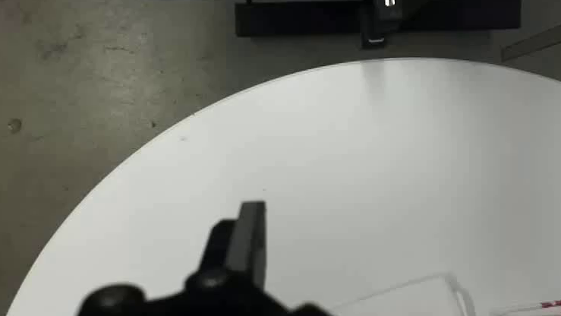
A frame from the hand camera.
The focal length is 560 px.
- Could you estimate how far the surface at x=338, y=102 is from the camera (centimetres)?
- 55.1 cm
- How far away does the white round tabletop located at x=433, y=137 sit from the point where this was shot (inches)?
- 21.6 in
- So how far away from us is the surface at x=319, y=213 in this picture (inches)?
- 22.0 in
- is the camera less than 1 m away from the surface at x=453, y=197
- yes
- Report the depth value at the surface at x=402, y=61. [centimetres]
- 54.4 cm
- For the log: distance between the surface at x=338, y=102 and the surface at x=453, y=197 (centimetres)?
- 14.9 cm
